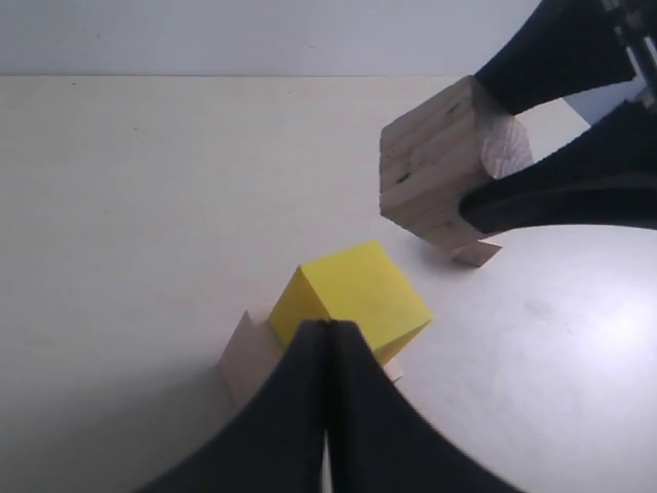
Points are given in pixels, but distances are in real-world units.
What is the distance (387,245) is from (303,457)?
444mm

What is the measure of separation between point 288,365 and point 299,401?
0.49 inches

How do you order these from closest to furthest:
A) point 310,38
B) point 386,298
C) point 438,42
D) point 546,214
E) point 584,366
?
point 546,214 → point 386,298 → point 584,366 → point 310,38 → point 438,42

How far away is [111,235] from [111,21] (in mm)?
217

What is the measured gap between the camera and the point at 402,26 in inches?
26.26

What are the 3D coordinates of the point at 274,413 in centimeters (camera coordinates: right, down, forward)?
(-0.8, 2.9, 7.7)

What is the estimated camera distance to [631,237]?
69.4cm

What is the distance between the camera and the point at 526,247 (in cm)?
59.2

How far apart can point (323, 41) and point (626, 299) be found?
0.472m

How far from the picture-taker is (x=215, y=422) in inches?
13.31

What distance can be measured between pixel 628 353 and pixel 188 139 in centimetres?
50.7

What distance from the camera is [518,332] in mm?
498

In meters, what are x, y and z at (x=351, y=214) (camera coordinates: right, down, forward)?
(0.026, -0.010, 0.516)

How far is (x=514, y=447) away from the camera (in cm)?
41.4

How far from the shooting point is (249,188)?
486 mm

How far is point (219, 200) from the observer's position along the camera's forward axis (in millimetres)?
461

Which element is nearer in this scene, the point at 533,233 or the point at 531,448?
the point at 531,448

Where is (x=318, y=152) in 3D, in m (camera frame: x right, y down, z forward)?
(-0.009, -0.079, 0.561)

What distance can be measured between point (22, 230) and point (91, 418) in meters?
0.153

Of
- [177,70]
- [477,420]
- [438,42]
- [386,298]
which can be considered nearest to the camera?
[386,298]

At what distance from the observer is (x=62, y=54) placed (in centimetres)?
48.0

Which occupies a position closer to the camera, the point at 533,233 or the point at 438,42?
the point at 533,233

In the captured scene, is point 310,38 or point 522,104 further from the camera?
point 310,38
